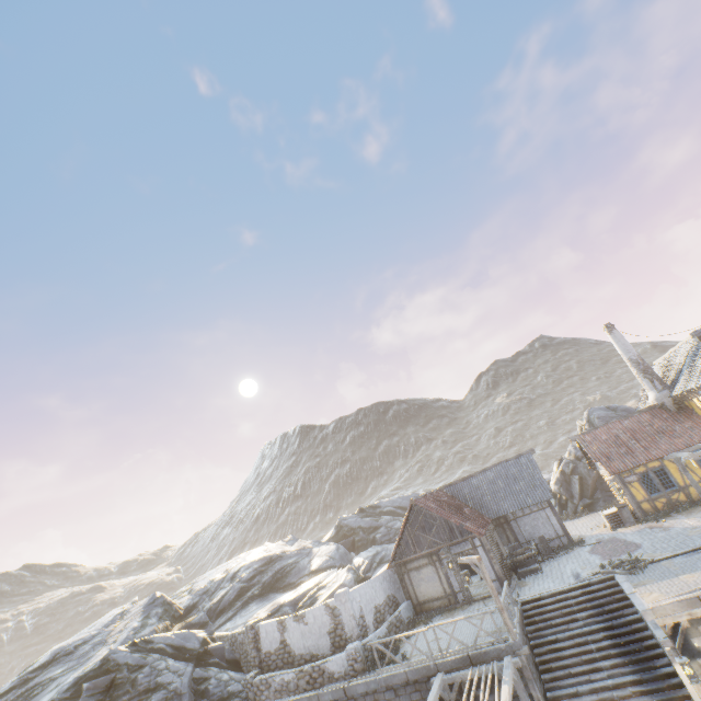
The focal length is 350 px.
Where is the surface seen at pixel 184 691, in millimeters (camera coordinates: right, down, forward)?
(-8078, 16609, 17062)

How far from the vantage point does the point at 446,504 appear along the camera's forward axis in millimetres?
23266

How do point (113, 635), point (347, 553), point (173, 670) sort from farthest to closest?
1. point (347, 553)
2. point (113, 635)
3. point (173, 670)

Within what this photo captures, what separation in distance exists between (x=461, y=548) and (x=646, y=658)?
869 cm

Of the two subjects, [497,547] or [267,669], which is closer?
[267,669]

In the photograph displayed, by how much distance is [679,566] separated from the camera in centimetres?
1420

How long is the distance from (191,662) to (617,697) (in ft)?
65.1

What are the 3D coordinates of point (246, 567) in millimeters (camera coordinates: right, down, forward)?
(-9284, 19501, 31438)

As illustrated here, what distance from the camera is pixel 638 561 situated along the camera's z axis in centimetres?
1577

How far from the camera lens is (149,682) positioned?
17078 millimetres

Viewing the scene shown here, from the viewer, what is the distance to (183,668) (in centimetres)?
1811

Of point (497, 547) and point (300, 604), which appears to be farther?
point (300, 604)

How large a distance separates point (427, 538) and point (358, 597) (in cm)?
520

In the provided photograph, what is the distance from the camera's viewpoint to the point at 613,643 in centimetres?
1377

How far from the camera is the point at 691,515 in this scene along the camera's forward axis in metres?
19.2

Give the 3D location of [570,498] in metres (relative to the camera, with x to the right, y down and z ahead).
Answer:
(19.28, 13.03, 30.77)

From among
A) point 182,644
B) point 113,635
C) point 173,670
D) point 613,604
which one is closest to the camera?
point 613,604

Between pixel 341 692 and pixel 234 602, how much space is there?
15178mm

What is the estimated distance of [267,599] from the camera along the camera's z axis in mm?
27094

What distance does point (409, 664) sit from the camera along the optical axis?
1483 cm

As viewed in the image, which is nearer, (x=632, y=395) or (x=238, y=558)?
(x=238, y=558)

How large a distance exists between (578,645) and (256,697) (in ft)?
50.2

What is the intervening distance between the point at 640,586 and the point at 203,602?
29895mm
